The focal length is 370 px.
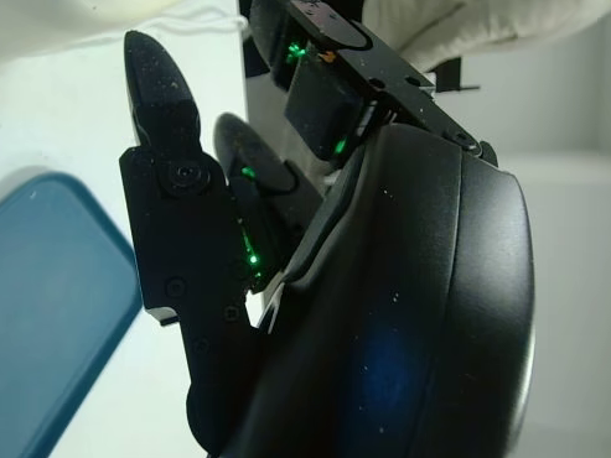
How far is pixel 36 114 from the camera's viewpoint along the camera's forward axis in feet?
0.845

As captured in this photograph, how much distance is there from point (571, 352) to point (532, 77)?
83.00 inches

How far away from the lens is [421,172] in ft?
0.230

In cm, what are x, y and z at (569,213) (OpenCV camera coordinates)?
(177.5, -11.0, 269.2)

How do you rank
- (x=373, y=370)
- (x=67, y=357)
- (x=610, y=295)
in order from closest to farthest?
(x=373, y=370) → (x=67, y=357) → (x=610, y=295)

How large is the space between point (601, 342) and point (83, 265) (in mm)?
3473

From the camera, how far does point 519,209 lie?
0.238 feet

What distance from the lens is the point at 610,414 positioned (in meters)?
2.935

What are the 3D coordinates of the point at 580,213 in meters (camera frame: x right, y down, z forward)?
(1.837, -0.109, 2.677)

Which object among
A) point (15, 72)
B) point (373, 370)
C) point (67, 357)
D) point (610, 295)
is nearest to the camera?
point (373, 370)

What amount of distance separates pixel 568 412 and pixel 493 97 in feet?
8.185

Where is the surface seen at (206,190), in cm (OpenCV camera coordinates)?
(-2.1, -0.8, 7.8)

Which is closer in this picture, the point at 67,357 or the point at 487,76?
the point at 67,357

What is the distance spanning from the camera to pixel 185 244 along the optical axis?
7.3 centimetres

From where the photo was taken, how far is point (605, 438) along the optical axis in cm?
297.6

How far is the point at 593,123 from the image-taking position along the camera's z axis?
3123 millimetres

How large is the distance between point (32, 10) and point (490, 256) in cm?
16.9

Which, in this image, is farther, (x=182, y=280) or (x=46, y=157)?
(x=46, y=157)

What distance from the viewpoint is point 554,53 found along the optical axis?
302.5 centimetres

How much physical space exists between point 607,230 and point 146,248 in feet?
10.810

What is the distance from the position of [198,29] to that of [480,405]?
0.496m

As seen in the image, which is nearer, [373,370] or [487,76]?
[373,370]

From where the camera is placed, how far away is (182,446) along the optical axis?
471 mm
